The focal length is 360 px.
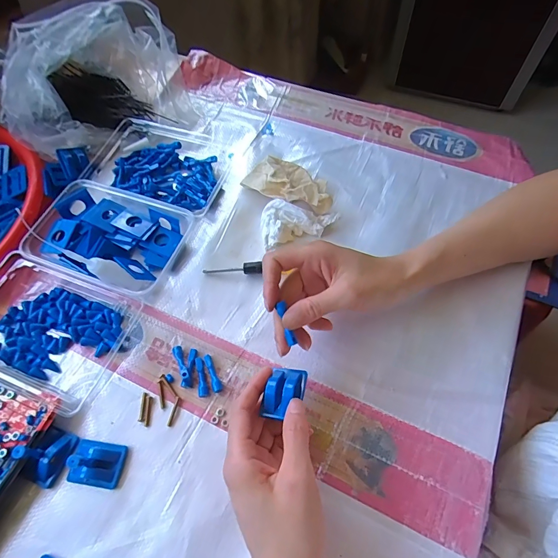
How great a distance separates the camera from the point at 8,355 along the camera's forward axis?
1.198 ft

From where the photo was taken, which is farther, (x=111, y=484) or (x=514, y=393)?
(x=514, y=393)

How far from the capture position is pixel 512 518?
366mm

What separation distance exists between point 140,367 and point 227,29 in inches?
51.50

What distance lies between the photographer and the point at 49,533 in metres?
0.298

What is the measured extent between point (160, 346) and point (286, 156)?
11.61 inches

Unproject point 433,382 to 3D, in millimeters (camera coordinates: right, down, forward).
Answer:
(146, 97, 342)

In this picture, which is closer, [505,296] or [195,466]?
[195,466]

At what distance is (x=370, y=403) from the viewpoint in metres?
0.330

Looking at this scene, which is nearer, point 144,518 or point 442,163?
point 144,518

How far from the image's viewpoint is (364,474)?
305mm

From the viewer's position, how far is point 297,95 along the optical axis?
547 millimetres

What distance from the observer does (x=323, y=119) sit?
20.57 inches

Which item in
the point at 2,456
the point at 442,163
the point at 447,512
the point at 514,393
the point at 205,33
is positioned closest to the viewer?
the point at 447,512

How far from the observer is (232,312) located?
1.254ft

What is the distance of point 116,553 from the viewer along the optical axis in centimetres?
29.0

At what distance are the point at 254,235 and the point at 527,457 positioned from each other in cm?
35.0

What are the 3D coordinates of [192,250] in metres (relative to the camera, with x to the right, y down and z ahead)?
(-0.101, -0.034, 0.426)

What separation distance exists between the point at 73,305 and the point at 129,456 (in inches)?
6.60

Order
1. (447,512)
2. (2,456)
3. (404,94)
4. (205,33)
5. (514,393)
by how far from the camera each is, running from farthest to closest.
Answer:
(404,94) → (205,33) → (514,393) → (2,456) → (447,512)

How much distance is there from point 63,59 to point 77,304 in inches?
12.55

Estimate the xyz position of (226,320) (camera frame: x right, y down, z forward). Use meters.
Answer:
(-0.055, 0.043, 0.378)

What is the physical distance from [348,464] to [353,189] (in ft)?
1.008
